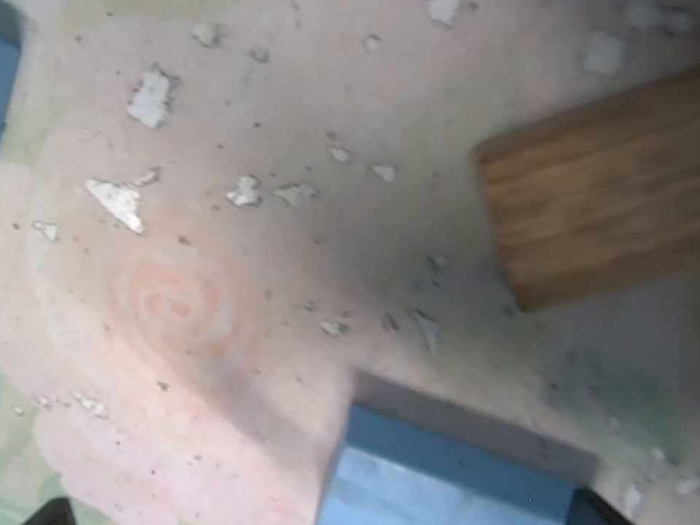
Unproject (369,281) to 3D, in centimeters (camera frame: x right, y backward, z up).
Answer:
(0.4, -11.2, -0.4)

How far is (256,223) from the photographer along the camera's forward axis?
0.362 ft

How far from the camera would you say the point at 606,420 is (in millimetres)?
118

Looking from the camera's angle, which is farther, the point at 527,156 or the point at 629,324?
the point at 629,324

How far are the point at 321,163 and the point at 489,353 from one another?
0.054 m

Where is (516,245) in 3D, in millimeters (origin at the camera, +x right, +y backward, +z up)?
(30, -93, 3)

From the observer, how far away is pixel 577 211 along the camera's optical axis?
9.1 cm

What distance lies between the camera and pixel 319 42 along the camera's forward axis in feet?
0.319

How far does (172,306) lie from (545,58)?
9.6cm

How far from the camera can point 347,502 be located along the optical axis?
0.114 metres

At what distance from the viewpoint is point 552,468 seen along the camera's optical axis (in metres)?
0.123

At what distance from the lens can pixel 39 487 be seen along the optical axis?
0.141 m

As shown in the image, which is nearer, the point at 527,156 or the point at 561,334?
the point at 527,156

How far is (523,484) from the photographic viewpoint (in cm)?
11.7

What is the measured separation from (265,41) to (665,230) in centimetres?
8.1

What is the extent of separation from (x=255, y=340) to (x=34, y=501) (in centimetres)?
8.9

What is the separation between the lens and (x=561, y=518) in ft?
0.368

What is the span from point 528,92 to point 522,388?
0.061 meters

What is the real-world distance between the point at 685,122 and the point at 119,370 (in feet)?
0.430

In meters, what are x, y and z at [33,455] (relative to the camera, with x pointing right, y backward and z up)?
(-0.091, -0.138, -0.052)
